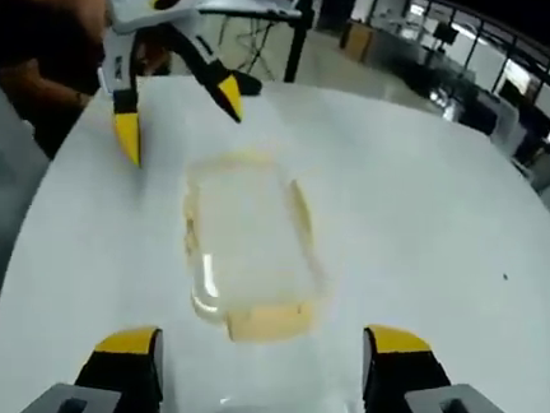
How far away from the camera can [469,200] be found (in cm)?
38.8

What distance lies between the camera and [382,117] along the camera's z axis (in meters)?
0.527

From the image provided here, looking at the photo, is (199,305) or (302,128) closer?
(199,305)

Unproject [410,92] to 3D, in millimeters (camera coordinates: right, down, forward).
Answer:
(2166, -1780, 3606)

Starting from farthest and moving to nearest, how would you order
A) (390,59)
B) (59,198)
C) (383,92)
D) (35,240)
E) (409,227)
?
(390,59)
(383,92)
(409,227)
(59,198)
(35,240)

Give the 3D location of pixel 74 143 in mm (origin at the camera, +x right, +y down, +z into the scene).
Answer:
(-261, -82, 274)

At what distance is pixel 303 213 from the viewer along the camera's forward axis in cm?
27.4

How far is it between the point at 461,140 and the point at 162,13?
762 millimetres

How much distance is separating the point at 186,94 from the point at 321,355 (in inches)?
16.48

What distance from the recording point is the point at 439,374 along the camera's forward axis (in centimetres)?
6.5

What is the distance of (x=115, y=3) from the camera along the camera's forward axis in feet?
0.464

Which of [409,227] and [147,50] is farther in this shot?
[409,227]

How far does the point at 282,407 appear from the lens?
14.5cm

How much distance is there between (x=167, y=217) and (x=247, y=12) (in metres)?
0.488

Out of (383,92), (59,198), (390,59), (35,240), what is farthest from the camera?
(390,59)

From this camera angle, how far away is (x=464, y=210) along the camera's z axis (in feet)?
1.183

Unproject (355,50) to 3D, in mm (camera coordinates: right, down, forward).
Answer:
(1413, -2640, 3897)

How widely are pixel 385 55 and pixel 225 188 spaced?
4.747 metres

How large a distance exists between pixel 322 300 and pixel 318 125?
0.296 metres

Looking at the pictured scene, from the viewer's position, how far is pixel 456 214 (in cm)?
34.6

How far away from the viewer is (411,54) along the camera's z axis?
12.031 ft

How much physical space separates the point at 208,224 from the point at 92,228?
0.361 ft

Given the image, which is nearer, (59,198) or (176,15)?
(176,15)
